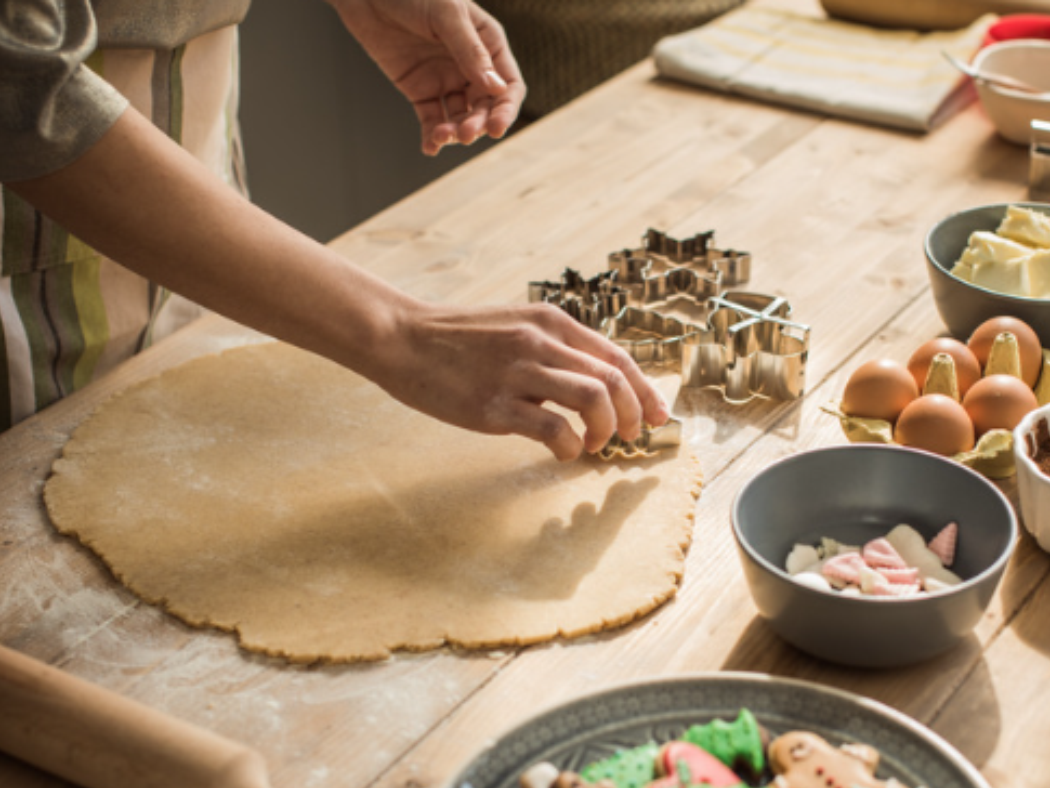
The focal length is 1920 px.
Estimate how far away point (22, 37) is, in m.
0.937
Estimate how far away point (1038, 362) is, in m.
1.122
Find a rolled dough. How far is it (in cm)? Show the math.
Pixel: (362, 518)
Opposite edges: (57, 473), (680, 563)
Span in the image = sqrt((680 - 57)**2 + (563 - 473)**2) = 629 px
True span ~ 34.7 cm
Distance from the camera = focal length * true span / span in the image = 1920 * 34.7 / 629 = 105.9 cm
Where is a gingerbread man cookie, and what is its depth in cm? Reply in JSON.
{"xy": [828, 773], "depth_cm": 85.8}
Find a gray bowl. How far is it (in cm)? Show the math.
Pixel: (860, 518)
Opposite edges: (737, 540), (1009, 555)
Span in the image = sqrt((1009 - 737)**2 + (555 - 540)**2) = 272 px
True span ~ 13.9 cm
Distance from the camera = focal length * true span / span in the image = 1920 * 13.9 / 272 = 98.1 cm
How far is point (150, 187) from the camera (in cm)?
98.0
